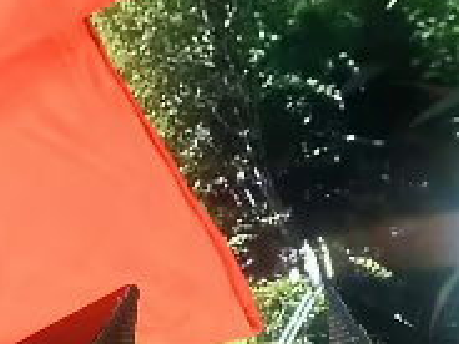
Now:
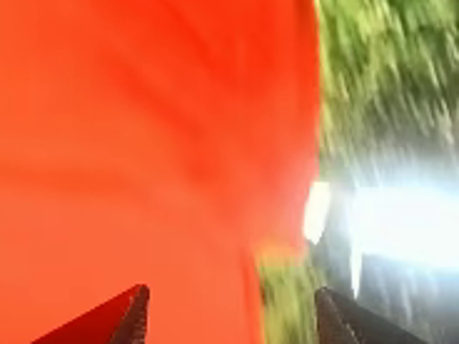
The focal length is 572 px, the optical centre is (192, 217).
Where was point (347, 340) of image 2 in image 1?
on the gripper
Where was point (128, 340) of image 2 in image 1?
on the gripper
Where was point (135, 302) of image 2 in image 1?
on the gripper
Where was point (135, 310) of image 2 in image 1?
on the gripper
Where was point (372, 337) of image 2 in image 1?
on the gripper
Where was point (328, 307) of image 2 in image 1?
on the gripper
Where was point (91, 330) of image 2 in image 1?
on the gripper
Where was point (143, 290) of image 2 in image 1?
on the gripper
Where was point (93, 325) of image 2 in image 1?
on the gripper
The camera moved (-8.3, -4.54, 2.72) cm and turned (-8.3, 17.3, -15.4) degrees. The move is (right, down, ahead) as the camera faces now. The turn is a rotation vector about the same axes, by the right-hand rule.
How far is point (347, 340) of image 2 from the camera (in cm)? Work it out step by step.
Same point in image 1: it moves with the camera, so can't triangulate
Depth ~ 14.1 cm
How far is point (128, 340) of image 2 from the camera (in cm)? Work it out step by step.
Same point in image 1: it moves with the camera, so can't triangulate
Depth ~ 14.5 cm
